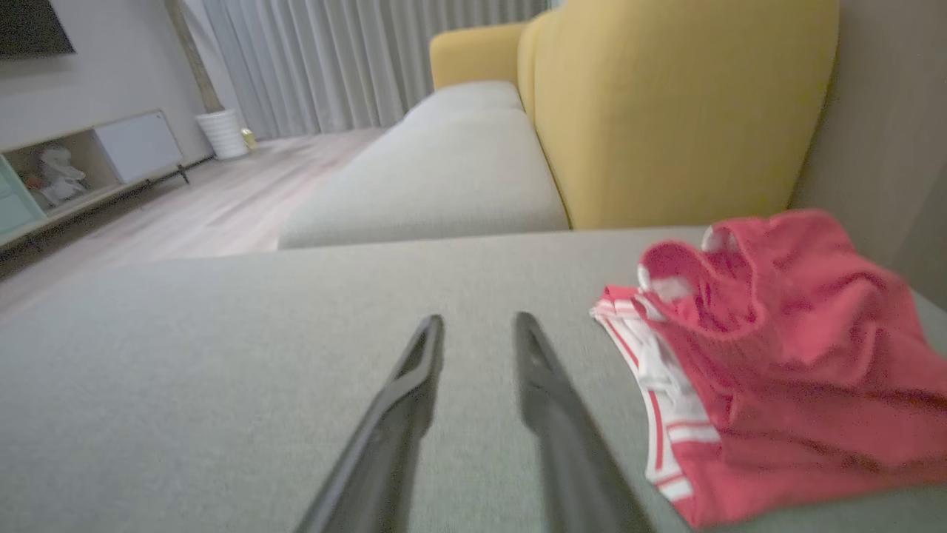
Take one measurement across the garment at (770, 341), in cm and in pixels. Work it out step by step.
Real size ≈ 16.3 cm
Opposite edges: (747, 218), (802, 503)
Apparent size = √((802 - 747)² + (503 - 218)²) = 290 px
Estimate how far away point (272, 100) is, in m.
3.53
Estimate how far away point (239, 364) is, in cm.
30.7
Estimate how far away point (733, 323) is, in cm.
20.2
